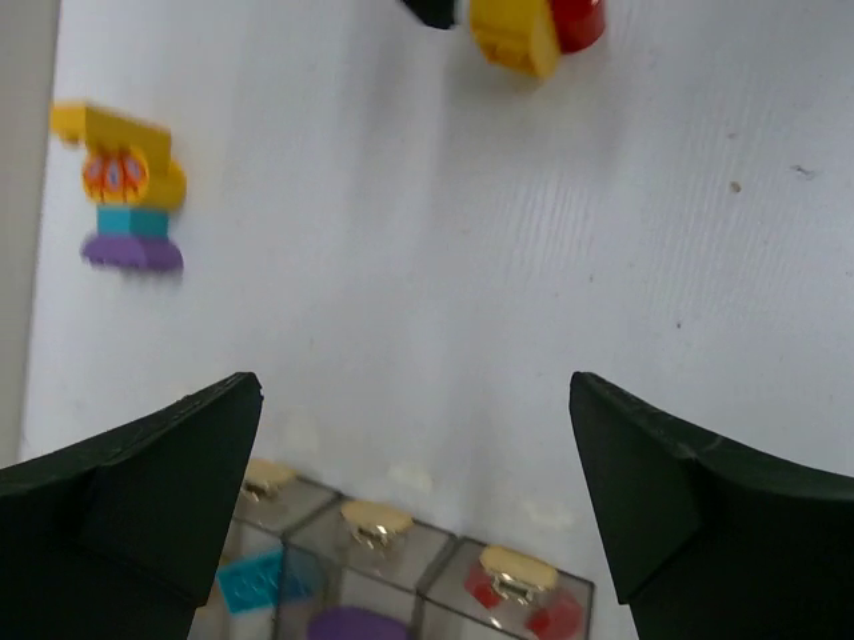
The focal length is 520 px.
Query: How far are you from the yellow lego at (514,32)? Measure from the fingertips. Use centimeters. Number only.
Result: 17.3
